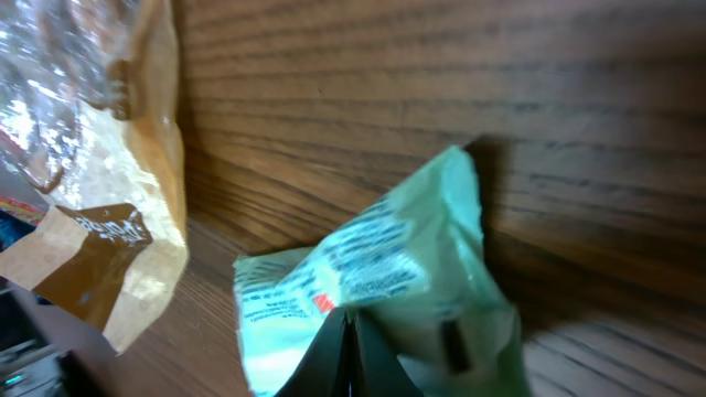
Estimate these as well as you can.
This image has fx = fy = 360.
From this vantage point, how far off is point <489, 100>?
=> approx. 8.9 centimeters
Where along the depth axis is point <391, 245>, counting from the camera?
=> approx. 8.7 centimeters
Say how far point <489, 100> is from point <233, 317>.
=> approx. 17.0 centimeters
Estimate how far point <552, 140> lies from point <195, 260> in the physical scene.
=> approx. 18.9 centimeters
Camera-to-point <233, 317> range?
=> approx. 19.5 centimeters
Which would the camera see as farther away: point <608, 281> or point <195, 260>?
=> point <195, 260>
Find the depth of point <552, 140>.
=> approx. 8.3 centimeters
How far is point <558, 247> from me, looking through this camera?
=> approx. 8.8 centimeters
